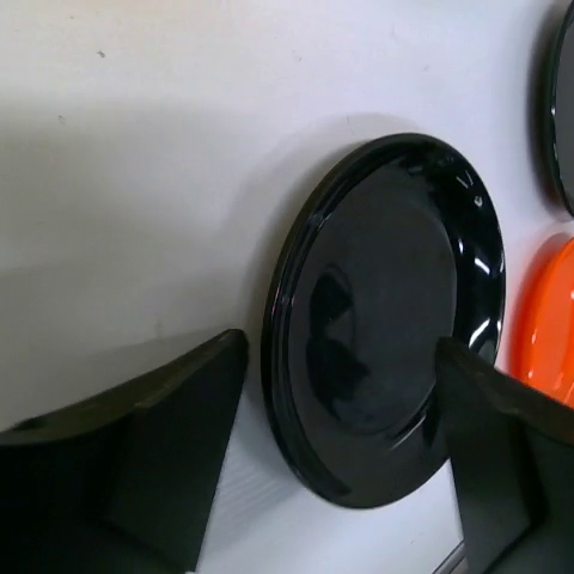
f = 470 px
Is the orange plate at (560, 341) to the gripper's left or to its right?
Right
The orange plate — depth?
0.350 metres
